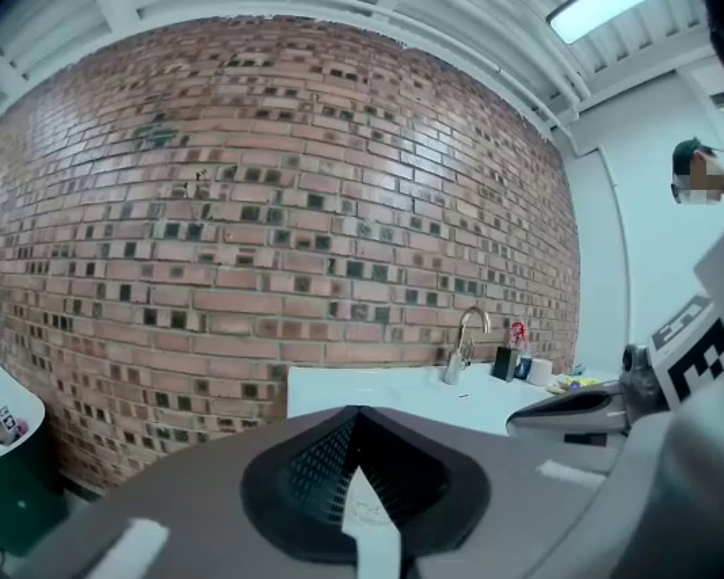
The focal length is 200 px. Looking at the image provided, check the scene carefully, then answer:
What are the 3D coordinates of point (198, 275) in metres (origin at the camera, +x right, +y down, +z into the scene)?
(-0.429, -0.043, 0.453)

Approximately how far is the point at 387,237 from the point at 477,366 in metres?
0.590

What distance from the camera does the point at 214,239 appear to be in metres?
0.470

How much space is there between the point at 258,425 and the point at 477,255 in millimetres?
946

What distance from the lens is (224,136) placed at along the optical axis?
480mm

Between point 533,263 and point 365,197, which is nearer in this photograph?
point 365,197

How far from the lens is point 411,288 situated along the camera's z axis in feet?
2.085

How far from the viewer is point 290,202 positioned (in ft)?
1.757

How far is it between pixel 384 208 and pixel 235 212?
434mm

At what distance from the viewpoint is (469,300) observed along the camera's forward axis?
0.710 meters

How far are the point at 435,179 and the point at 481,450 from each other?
82.0 cm

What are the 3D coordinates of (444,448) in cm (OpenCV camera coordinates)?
(2.9, 5.5, 5.7)

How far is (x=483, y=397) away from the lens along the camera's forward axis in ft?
1.723

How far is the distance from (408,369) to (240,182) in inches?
29.69

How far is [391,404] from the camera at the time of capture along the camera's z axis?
456mm

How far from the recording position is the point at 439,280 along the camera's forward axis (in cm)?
67.1

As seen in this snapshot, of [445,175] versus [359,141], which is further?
[445,175]

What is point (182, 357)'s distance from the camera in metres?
0.424

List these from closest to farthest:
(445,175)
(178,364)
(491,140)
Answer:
(178,364), (445,175), (491,140)

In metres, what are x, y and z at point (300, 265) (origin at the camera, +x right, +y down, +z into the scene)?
(-0.166, -0.067, 0.536)

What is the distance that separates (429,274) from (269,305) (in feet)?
1.631

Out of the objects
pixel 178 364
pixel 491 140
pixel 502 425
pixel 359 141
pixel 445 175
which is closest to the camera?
pixel 502 425

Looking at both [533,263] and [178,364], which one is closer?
[178,364]
